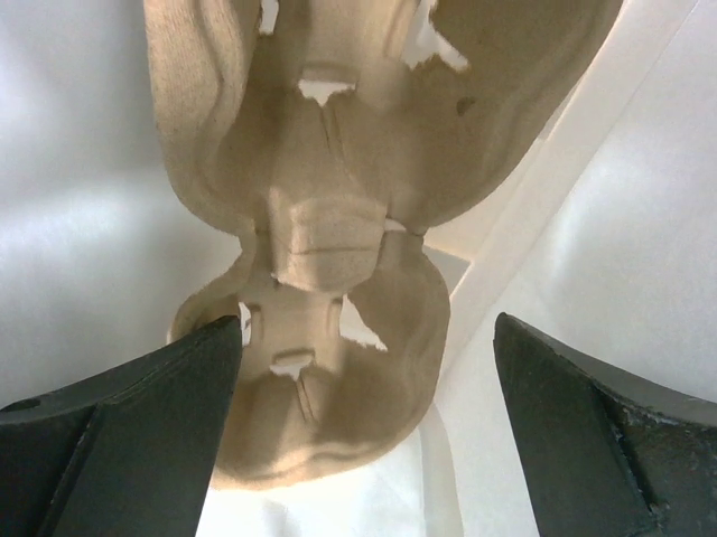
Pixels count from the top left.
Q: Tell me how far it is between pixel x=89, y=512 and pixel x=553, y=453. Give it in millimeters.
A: About 94 millimeters.
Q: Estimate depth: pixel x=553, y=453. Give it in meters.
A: About 0.10 meters.
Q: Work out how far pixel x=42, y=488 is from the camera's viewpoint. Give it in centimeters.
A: About 6 centimeters.
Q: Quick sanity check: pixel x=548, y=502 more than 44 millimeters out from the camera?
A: Yes.
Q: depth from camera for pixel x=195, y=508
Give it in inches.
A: About 4 inches.
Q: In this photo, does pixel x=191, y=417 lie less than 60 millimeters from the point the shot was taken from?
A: No.
